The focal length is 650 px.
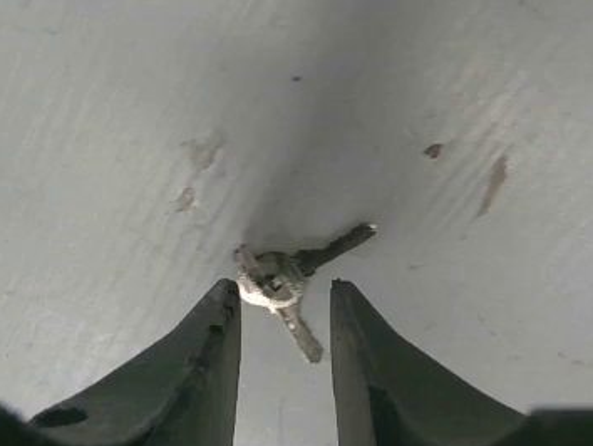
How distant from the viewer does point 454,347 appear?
16.9 cm

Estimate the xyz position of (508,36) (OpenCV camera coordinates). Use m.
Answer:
(0.046, -0.040, 0.140)

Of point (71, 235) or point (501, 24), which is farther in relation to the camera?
point (71, 235)

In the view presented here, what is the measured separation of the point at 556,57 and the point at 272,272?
0.268 ft

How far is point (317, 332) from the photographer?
17.1 centimetres

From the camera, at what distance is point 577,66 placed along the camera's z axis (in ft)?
0.463

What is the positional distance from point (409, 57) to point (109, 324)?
10.3 centimetres

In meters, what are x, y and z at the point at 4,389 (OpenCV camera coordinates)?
(-0.084, 0.048, 0.185)

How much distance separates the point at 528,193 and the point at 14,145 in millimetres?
124

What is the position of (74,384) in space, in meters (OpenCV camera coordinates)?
(-0.062, 0.045, 0.183)

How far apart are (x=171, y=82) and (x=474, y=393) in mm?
99

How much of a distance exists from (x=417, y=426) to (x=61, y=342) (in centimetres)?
13.4

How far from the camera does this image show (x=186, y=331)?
0.360ft

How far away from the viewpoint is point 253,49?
145mm

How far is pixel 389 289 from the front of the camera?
0.538 ft

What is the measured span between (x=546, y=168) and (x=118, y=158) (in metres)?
0.101

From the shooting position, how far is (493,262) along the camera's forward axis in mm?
159

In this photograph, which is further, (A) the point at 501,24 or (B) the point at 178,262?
(B) the point at 178,262

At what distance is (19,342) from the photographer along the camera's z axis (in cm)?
17.9

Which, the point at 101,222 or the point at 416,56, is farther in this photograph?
the point at 101,222

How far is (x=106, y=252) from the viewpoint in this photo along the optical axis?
166 millimetres
